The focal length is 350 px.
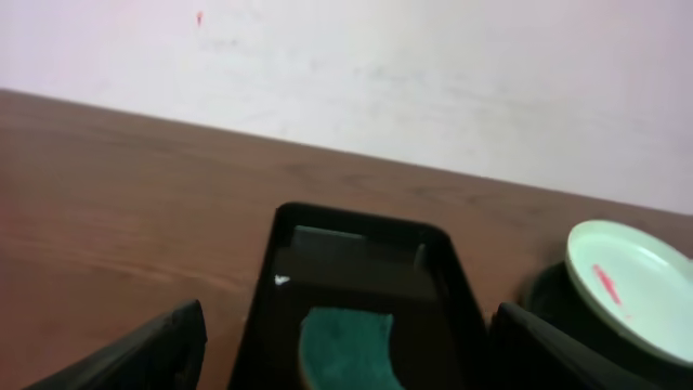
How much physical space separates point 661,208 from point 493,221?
45.1 cm

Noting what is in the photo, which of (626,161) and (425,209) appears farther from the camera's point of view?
(626,161)

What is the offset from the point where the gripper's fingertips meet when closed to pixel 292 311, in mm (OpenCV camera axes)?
(-47, 64, 201)

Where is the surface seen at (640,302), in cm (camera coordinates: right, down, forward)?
(32.4, 12.0, 38.9)

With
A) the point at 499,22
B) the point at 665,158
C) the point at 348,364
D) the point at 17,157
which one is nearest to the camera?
the point at 348,364

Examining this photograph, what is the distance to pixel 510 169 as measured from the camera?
2.116 ft

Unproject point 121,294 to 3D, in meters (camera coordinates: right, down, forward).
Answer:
(-0.184, 0.079, 0.281)

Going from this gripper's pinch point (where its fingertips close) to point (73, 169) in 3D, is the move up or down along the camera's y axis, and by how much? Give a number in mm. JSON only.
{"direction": "up", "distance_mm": 64}

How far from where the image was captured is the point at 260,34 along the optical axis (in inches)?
20.49

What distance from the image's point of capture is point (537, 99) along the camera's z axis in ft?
1.906

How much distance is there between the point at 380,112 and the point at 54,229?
1.476ft

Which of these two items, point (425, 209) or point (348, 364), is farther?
point (425, 209)

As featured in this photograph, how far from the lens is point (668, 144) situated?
629 millimetres

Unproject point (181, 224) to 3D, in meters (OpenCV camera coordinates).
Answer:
(-0.177, 0.031, 0.368)

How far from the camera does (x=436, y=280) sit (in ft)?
1.199

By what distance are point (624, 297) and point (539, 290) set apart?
97mm

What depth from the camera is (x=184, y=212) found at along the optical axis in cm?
38.6

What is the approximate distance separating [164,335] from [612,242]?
0.535 meters

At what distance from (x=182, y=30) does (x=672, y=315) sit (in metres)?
0.723

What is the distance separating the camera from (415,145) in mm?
616

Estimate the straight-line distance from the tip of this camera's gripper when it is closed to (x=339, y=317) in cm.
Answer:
20.4

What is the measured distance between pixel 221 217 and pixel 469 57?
17.14 inches

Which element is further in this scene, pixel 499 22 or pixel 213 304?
pixel 499 22

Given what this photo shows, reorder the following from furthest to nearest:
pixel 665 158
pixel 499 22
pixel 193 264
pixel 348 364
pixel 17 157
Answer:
pixel 665 158, pixel 499 22, pixel 17 157, pixel 193 264, pixel 348 364

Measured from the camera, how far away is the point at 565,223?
1.835ft

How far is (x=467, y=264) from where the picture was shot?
1.353 feet

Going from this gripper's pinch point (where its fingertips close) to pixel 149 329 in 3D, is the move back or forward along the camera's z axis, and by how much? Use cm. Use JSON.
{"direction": "back", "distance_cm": 2.2}
